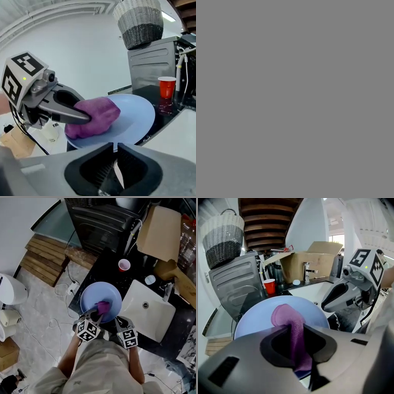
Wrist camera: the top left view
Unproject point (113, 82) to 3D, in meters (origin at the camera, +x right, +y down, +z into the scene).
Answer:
(0.433, -0.451, 2.125)

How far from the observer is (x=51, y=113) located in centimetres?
13.8

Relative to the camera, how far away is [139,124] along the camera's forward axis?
0.566 ft

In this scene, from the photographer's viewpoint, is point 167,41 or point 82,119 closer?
point 82,119

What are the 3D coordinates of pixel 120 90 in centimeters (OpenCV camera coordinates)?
(67.7, -23.8, 223.4)

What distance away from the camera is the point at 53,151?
1254 mm

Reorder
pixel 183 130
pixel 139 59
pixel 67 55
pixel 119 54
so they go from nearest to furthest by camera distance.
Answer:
pixel 183 130, pixel 139 59, pixel 67 55, pixel 119 54

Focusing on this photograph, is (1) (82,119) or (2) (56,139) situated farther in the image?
(2) (56,139)

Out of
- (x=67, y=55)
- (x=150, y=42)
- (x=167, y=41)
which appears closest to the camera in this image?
(x=167, y=41)

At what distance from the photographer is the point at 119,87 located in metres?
2.21

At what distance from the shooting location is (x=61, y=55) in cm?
167.0

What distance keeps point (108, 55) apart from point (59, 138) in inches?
89.70

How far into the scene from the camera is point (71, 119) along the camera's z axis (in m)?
0.15

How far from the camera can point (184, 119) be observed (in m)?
0.13

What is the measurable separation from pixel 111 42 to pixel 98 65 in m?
0.71

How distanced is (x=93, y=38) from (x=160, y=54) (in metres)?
1.84

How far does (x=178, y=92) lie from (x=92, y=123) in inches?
15.95

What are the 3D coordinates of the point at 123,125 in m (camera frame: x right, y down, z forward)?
(0.065, 0.075, 0.191)

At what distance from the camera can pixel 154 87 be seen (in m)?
0.38

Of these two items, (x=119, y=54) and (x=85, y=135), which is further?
(x=119, y=54)

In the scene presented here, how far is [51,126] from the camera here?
1.69 m

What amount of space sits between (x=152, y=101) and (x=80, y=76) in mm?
1844

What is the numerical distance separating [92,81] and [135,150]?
6.535 feet
